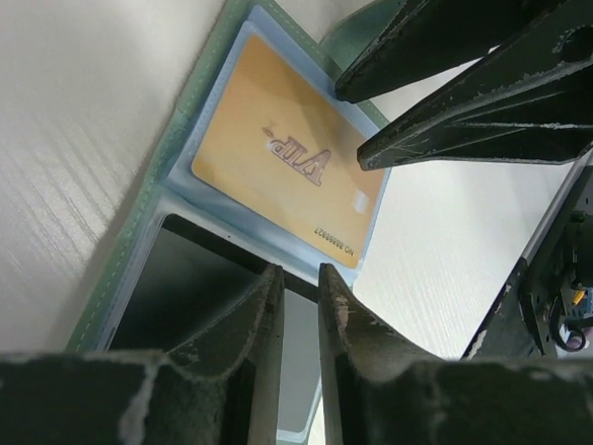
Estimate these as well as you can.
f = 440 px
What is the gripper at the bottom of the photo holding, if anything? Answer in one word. Nothing
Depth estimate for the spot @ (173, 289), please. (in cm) 13.4 cm
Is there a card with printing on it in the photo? Yes, there is an orange card with printing on it.
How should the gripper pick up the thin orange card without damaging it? Gently, by its edges
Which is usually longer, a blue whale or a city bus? A blue whale is usually longer than a city bus.
